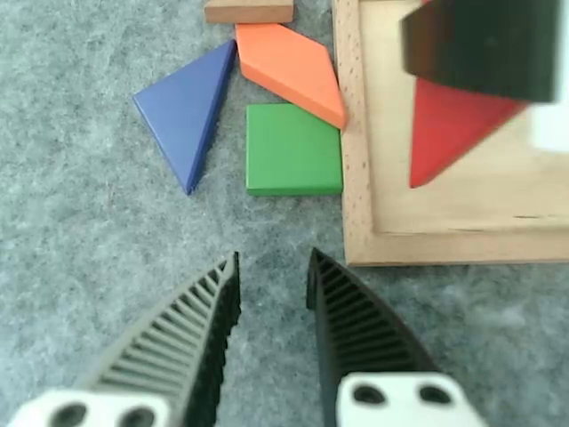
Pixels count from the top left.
the point at (99, 342) camera depth (mm): 141
the point at (454, 311) depth (from camera) (mm): 137
depth of the point at (362, 14) (mm): 159
camera range to the point at (311, 159) (mm): 143
